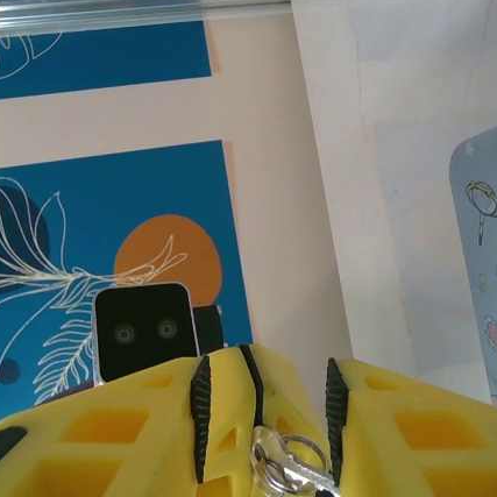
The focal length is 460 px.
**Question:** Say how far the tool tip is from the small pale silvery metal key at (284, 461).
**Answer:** 0.030 m

